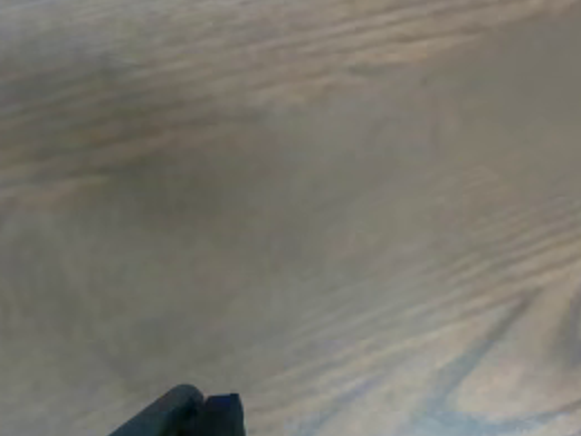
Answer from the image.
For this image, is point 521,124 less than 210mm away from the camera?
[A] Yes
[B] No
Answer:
B
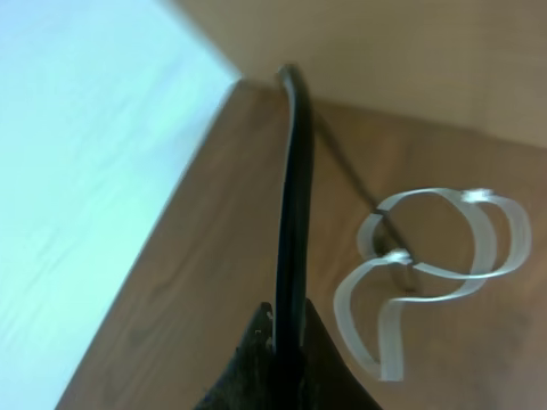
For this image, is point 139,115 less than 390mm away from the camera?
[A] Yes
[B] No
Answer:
B
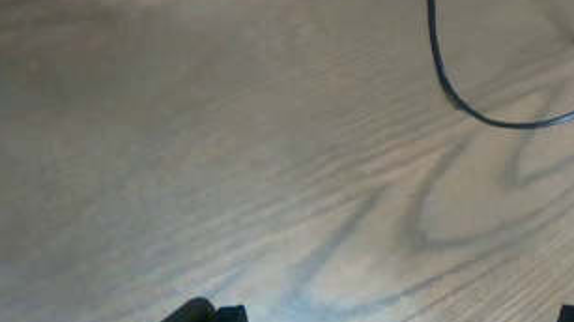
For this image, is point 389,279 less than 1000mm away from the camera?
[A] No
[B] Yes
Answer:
B
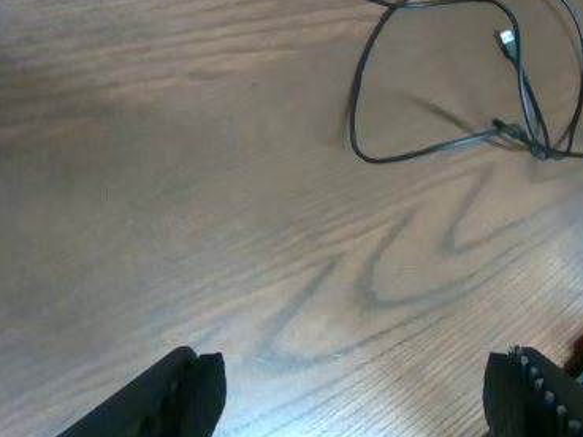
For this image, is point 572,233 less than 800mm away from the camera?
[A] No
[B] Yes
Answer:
B
